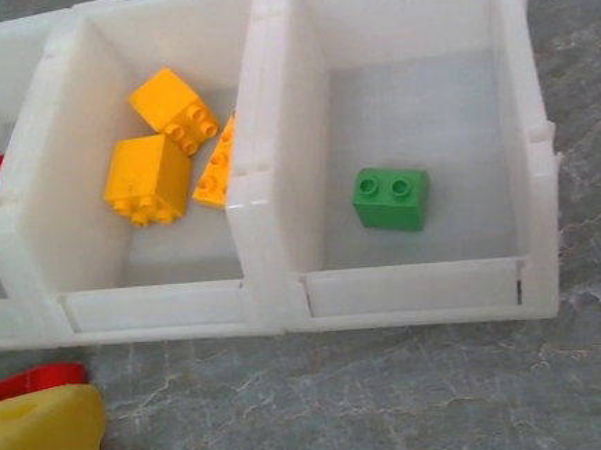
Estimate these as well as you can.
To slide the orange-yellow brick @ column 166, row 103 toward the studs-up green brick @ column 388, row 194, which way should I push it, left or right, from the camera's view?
right
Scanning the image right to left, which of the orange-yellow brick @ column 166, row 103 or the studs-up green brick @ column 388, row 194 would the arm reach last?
the orange-yellow brick
